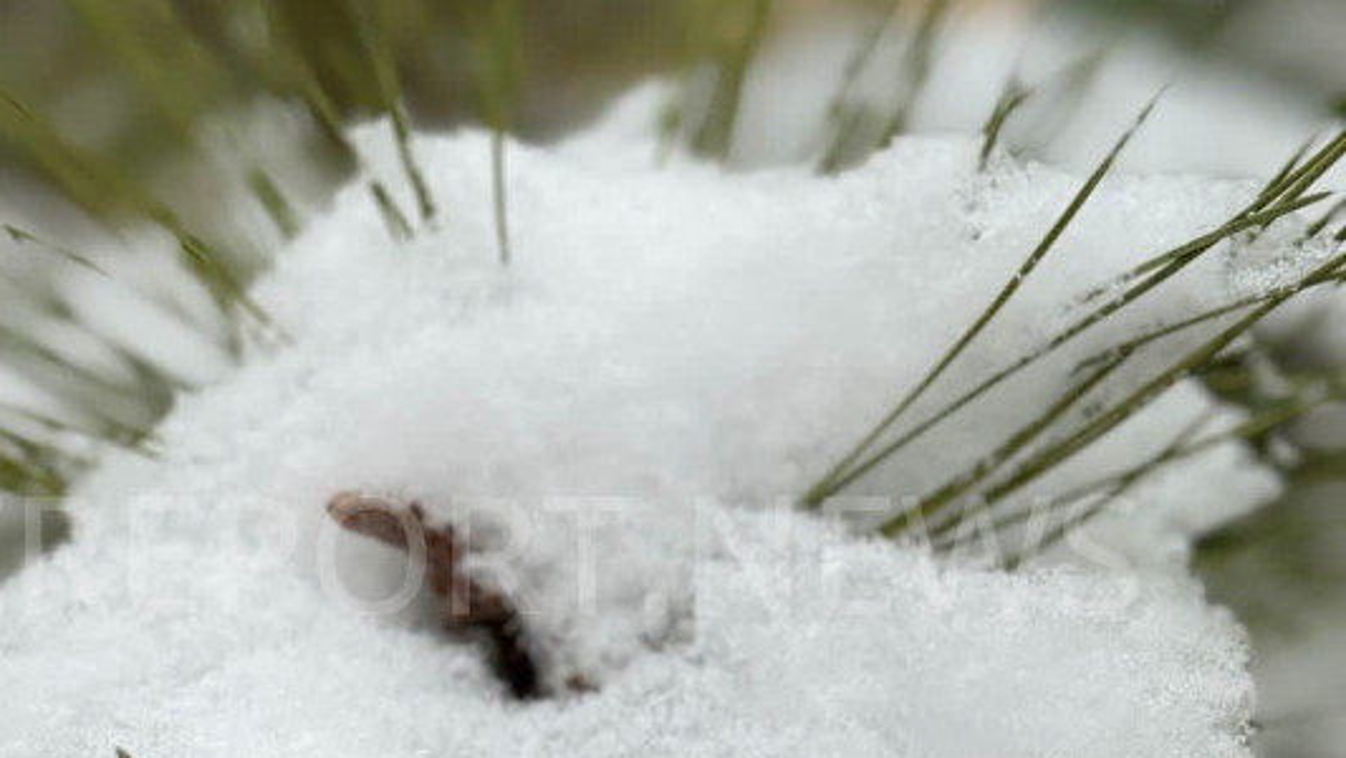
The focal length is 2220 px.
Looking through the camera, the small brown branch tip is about 10.5 in away.
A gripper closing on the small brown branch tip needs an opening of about 0.2 in.
